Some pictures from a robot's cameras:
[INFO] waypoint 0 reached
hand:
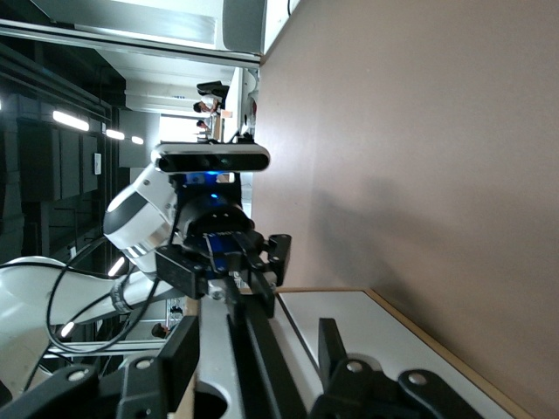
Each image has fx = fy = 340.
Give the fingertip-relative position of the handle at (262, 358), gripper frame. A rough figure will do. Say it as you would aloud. Zero centimetres to the right, two centimetres down, one centimetre forward
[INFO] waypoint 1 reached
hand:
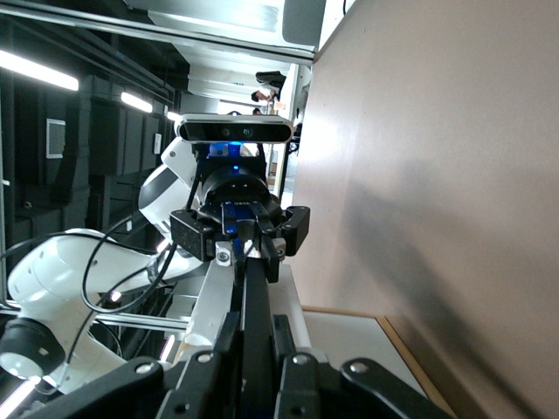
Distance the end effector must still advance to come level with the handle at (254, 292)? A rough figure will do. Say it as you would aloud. One centimetre
